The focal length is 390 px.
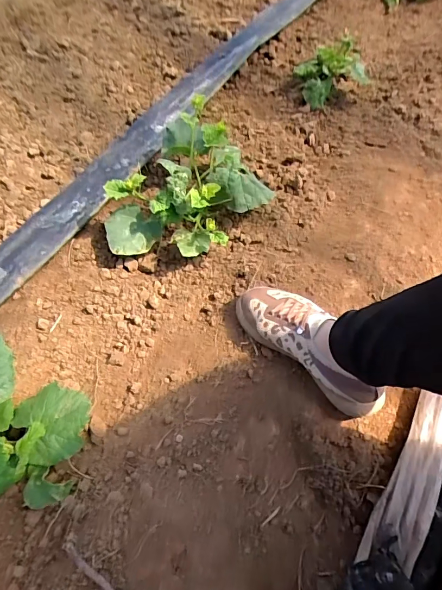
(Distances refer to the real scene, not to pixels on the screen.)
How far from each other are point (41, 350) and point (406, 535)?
1.926 feet

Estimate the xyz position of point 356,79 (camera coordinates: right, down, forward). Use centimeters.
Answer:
(29.0, -46.3, 83.9)

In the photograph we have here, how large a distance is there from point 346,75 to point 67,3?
0.819m

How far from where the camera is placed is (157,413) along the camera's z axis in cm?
57.0

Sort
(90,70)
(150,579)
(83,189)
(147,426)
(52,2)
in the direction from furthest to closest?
1. (52,2)
2. (90,70)
3. (83,189)
4. (147,426)
5. (150,579)

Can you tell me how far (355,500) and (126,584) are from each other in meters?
0.308

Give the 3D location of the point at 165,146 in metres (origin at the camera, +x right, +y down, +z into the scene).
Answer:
(-0.104, -0.280, 0.740)

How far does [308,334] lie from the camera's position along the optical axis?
1.724ft

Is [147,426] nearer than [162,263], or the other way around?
[147,426]

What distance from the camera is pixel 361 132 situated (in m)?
0.827

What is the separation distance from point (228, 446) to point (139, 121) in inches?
27.55

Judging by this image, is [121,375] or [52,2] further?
[52,2]

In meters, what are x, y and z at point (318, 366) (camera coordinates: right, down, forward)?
(0.130, 0.096, 0.524)

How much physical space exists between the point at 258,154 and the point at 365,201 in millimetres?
251

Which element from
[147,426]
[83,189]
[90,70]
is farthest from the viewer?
[90,70]

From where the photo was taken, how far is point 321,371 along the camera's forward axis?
0.524 m

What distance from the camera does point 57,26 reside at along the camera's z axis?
105.2 cm

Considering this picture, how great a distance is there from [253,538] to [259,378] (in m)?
0.201

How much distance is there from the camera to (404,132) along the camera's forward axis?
2.628 ft

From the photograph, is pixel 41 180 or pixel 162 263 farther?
pixel 41 180

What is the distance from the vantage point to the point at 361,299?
2.135ft

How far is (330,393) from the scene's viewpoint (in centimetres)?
53.1

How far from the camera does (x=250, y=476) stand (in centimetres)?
52.3
